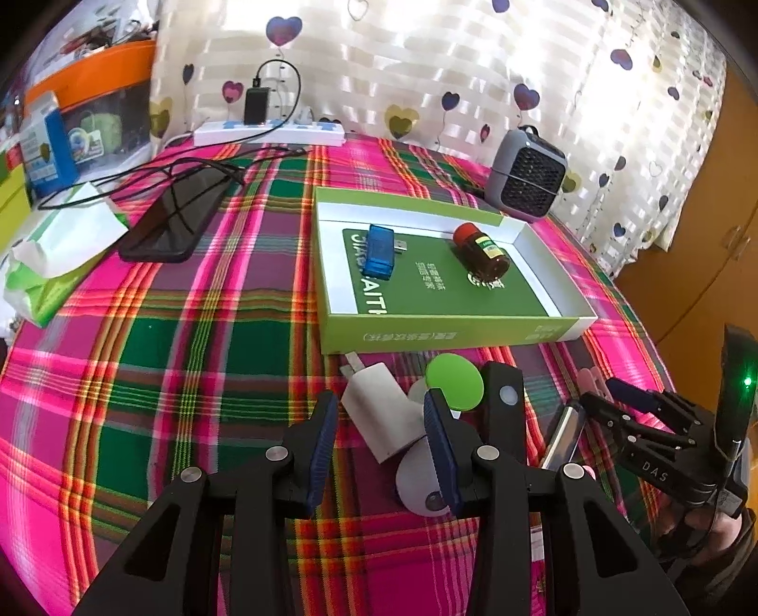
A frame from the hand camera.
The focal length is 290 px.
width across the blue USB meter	22mm
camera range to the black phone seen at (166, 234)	187mm
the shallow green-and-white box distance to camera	213mm
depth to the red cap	254mm
